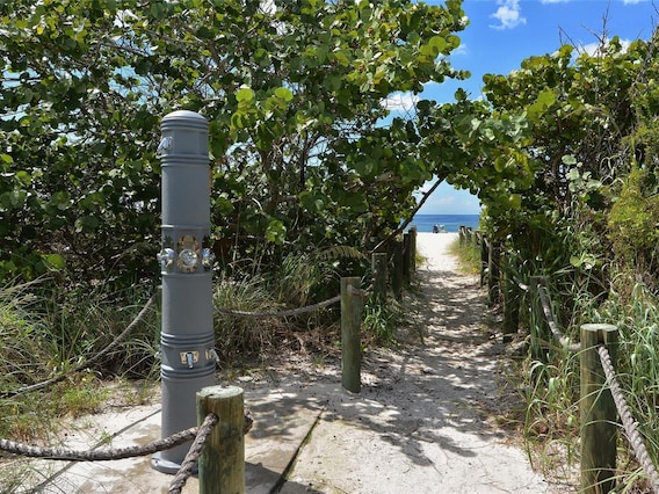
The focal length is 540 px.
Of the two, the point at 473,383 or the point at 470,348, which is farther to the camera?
the point at 470,348

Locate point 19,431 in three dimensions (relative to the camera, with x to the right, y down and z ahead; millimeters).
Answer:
(-1793, 1070, 3169)

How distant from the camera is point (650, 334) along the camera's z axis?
2.87 metres

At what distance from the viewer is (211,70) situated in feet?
19.5

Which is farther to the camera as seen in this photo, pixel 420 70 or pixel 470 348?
pixel 470 348

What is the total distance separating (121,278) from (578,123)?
4.98 metres

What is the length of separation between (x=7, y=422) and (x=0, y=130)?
330 cm

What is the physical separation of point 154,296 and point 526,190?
3.96 meters

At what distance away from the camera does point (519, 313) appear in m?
5.53

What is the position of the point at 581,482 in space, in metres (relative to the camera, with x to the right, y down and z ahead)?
(1.19, 1.11, 2.51)

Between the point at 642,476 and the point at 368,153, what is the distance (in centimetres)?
321

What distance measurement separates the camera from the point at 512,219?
5705mm

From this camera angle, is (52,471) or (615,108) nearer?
(52,471)

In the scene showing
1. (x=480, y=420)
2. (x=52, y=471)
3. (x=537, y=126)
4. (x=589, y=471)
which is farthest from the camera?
(x=537, y=126)

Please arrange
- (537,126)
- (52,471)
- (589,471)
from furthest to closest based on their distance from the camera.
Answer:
1. (537,126)
2. (52,471)
3. (589,471)

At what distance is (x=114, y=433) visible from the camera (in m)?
3.47

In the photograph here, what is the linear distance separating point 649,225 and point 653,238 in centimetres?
11

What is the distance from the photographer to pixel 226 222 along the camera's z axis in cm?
608

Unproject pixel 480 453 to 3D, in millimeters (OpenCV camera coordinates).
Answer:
(937, 1281, 3309)

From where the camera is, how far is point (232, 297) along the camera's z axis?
16.8 feet

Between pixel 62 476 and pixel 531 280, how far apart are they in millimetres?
3431

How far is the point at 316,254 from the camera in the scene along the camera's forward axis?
6.01 meters

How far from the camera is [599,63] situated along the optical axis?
5.44 metres
